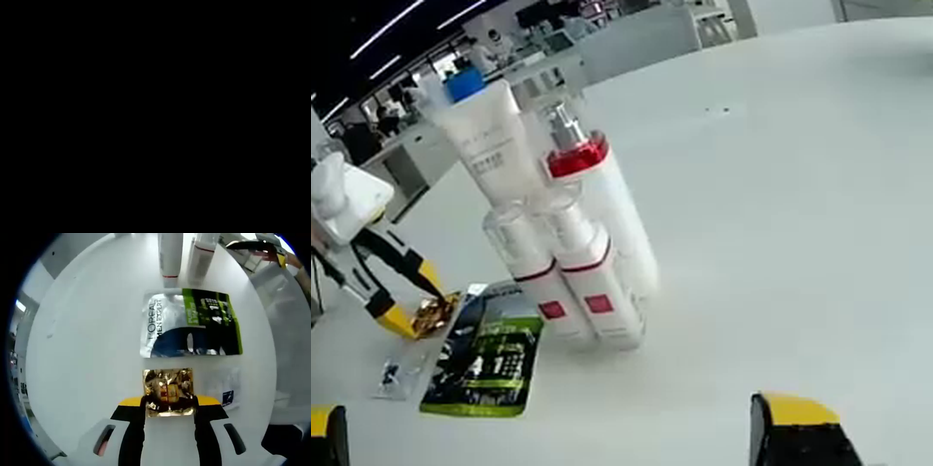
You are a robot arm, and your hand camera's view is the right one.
Operator: Out of the bottles @ x=577, y=240 and the pouch @ x=487, y=365, which is closer in?
a) the bottles
b) the pouch
Robot: a
Operator: Out of the gold sachet @ x=432, y=305 and the tabletop @ x=828, y=229, which is closer in?
a) the tabletop
b) the gold sachet
Robot: a
Operator: Out of point x=787, y=426 and point x=466, y=190, which is closer in?
a) point x=466, y=190
b) point x=787, y=426
Robot: b
Operator: Out of point x=330, y=451 and point x=634, y=393, which is closer in?
a) point x=330, y=451
b) point x=634, y=393
Robot: a
Operator: Out of point x=396, y=457 and point x=646, y=136, which is closer in?
a) point x=646, y=136
b) point x=396, y=457
Robot: b
Operator: I'm wondering how far the bottles @ x=577, y=240 is from point x=646, y=136.
a) 123.1 cm
b) 69.0 cm
c) 38.6 cm
d) 219.6 cm
Robot: c
Operator: So how far is the tabletop @ x=828, y=229 from point x=330, y=451?
a) 62.3 cm
b) 32.2 cm
Robot: b
Operator: Point x=510, y=451 — depth?
a) 19.8 cm
b) 52.7 cm
c) 32.3 cm
d) 85.9 cm
Robot: a
